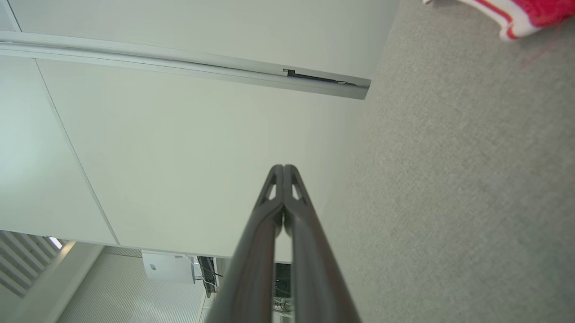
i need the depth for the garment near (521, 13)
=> 11.3cm.
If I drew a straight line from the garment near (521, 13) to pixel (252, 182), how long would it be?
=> 83.2cm.
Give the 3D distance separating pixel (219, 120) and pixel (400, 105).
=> 58.7cm.
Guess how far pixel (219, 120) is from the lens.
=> 71.7cm.
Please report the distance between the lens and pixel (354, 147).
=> 38.2cm.
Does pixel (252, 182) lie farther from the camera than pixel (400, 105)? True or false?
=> True.
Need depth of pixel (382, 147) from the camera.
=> 27.5cm.
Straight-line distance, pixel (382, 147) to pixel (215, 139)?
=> 61.1cm.
